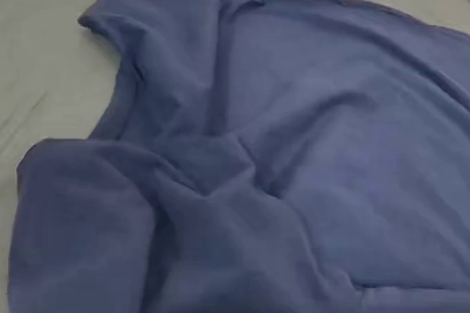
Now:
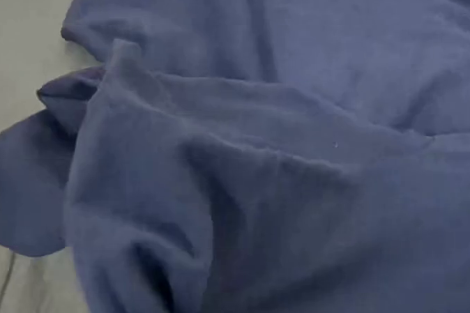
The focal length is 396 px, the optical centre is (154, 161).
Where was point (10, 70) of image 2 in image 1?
[32, 43]
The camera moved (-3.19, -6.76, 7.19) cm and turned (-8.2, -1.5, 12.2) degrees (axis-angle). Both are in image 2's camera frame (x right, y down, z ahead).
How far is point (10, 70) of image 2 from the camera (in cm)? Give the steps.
In image 1: (32, 43)
Lens distortion: too large to triangulate
Depth ≈ 25.9 cm
